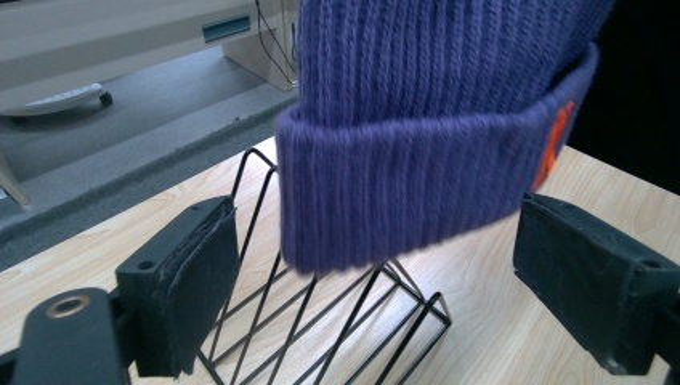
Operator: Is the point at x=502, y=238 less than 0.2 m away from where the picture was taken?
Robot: no
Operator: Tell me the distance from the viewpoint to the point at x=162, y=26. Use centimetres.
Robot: Maybe 121.0 cm.
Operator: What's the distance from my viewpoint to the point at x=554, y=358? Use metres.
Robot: I'd say 0.317 m.
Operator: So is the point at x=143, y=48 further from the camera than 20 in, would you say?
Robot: yes
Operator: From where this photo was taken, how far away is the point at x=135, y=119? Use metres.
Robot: Around 1.531 m.
